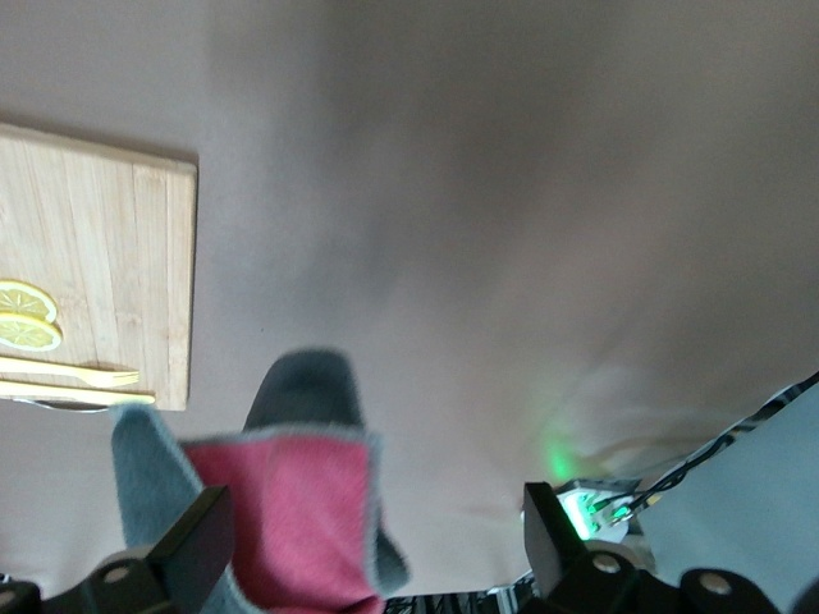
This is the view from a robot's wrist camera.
Tell me the distance from the camera to the cloth near x=300, y=470. (in inches) Just the number.
7.7
Would a move to the left bring the gripper in line with the cloth near x=300, y=470? Write 1 for yes and 0 for no.
1
